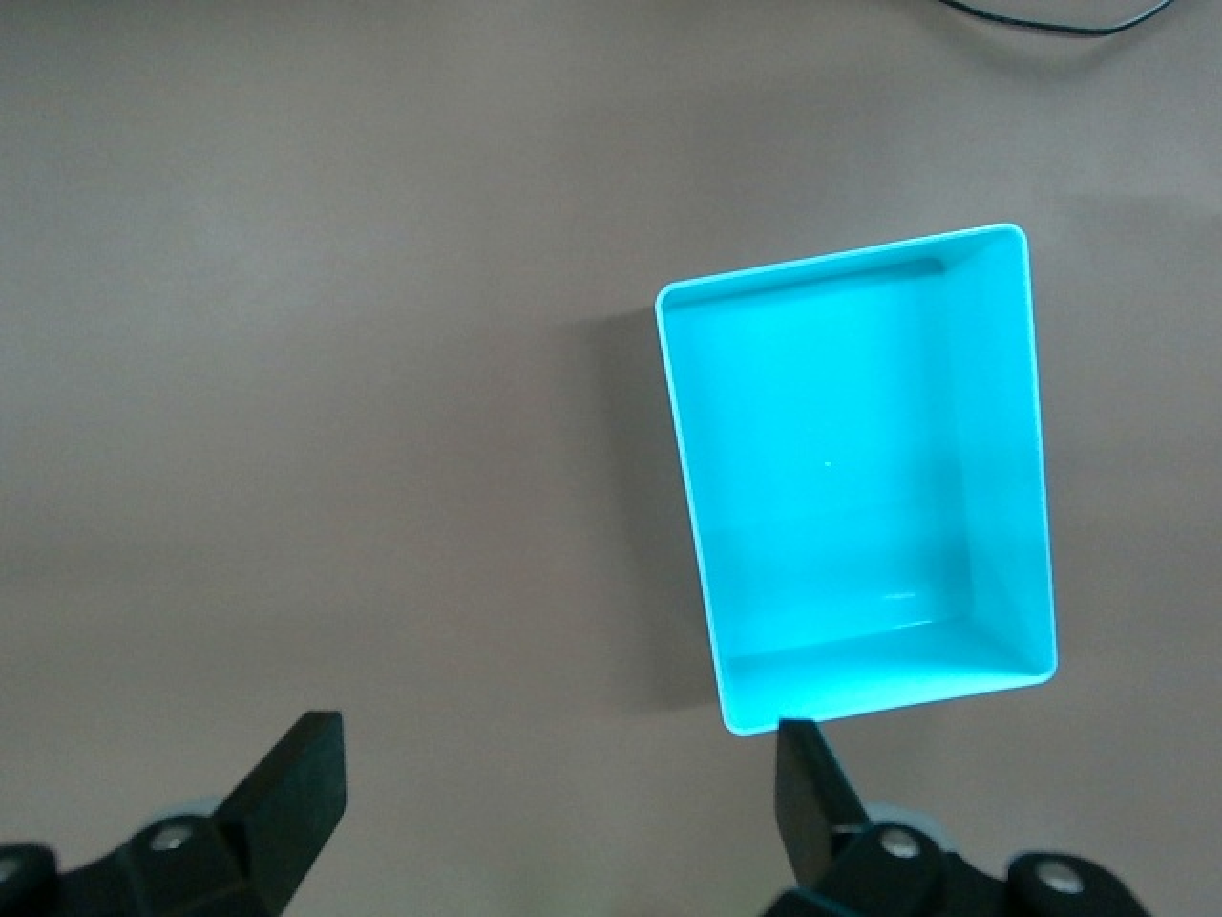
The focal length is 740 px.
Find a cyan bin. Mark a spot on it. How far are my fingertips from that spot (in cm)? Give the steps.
Where the fingertips would meet: pixel (566, 730), depth ≈ 16.4 cm
Cyan bin: pixel (860, 480), depth ≈ 59.8 cm
Ahead = object depth - fingertip depth = 59.8 - 16.4 = 43.4 cm
Right of the fingertips ≈ 20.9 cm
Down from the fingertips ≈ -4.4 cm
Straight-line distance = sqrt(ahead^2 + right^2 + down^2) = sqrt(43.4^2 + 20.9^2 + (-4.4)^2) = 48.4 cm
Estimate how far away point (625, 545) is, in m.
0.604
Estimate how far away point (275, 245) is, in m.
0.559
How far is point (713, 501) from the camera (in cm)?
60.0
